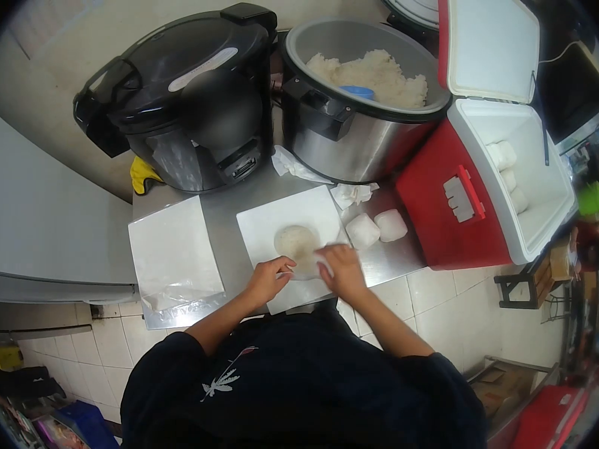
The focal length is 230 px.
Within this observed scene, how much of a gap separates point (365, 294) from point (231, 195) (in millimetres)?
419

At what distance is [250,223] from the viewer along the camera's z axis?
0.591 meters

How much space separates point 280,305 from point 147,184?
1.724ft

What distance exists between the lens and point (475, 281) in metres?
1.359

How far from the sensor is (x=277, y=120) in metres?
0.676

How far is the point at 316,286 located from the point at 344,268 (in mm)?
176

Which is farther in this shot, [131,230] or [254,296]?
[131,230]

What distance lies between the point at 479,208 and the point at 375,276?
1.101ft

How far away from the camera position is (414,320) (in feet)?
4.253

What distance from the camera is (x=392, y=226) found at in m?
0.549

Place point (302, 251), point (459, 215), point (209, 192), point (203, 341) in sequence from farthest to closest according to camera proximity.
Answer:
point (209, 192) → point (302, 251) → point (459, 215) → point (203, 341)

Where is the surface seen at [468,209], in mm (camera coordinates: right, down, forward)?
(304, -29, 335)

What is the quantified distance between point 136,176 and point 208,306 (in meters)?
0.446

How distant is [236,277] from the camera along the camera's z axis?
549 mm

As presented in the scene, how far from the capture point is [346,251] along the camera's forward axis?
0.427 metres

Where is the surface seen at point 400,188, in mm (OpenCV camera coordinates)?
(281, -102, 598)

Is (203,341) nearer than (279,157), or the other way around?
(203,341)

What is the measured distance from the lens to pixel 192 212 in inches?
22.75

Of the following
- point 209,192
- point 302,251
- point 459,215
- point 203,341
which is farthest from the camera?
point 209,192

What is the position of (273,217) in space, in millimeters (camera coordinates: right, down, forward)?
(-67, -18, 597)

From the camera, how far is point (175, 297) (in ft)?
1.696

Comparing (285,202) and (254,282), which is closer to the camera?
(254,282)

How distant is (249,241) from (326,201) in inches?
8.94
